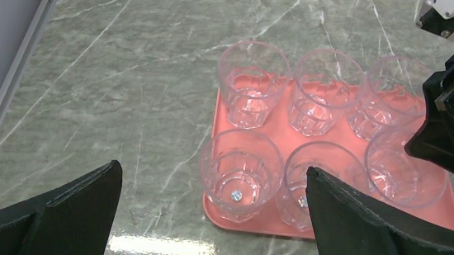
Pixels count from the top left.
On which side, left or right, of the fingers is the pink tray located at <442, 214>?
right

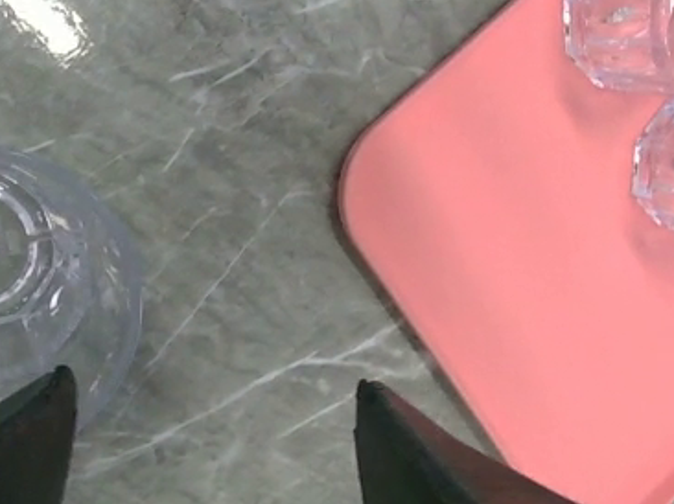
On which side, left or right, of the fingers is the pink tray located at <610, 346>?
right

